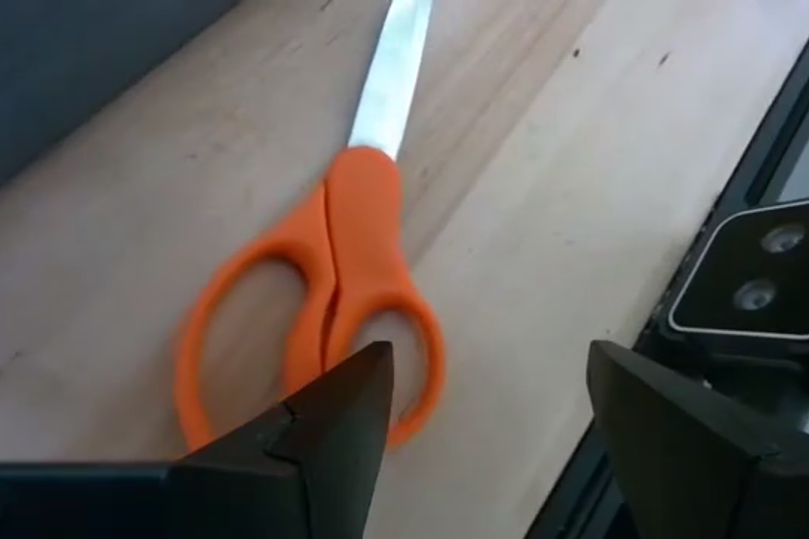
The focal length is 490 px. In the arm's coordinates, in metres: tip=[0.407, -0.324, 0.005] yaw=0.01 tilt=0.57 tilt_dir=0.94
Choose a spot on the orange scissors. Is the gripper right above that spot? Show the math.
Orange scissors: pixel (319, 306)
Where the gripper would land: (471, 354)
Error right in the picture ≈ -0.038 m
Error up in the picture ≈ 0.011 m
Picture right, in the arm's axes = (cos(yaw), sin(yaw)) = (cos(0.01), sin(0.01)) = (1.000, 0.010)
Picture up, in the arm's axes = (-sin(yaw), cos(yaw)) = (-0.010, 1.000)
Move = error right × picture right + error up × picture up = -0.038 × (1.000, 0.010) + 0.011 × (-0.010, 1.000) = (-0.038, 0.011) m
Target = tip + move = (0.407, -0.324) + (-0.038, 0.011) = (0.369, -0.313) m
Length of the move = √((-0.038)² + 0.011²) = 0.040 m
Lined up (within 0.02 m)? 0.040 ≥ 0.02, so no
